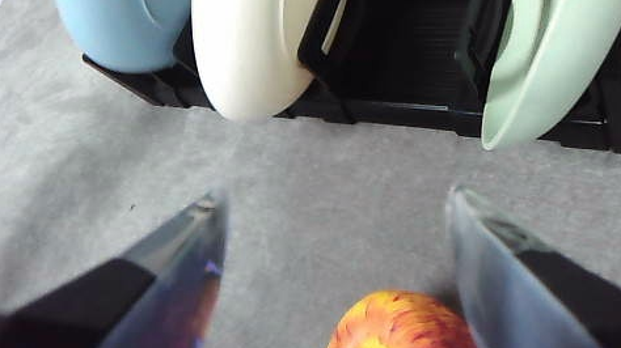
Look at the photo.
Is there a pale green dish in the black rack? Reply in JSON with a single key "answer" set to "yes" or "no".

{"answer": "yes"}

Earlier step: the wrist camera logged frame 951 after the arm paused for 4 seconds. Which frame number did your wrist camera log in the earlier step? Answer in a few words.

Frame 951

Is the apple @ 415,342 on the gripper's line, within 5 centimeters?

no

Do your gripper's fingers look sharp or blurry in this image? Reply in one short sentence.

The gripper's fingers look blurry.

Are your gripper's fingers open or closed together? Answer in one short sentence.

The gripper's fingers are open, with a gap between them.

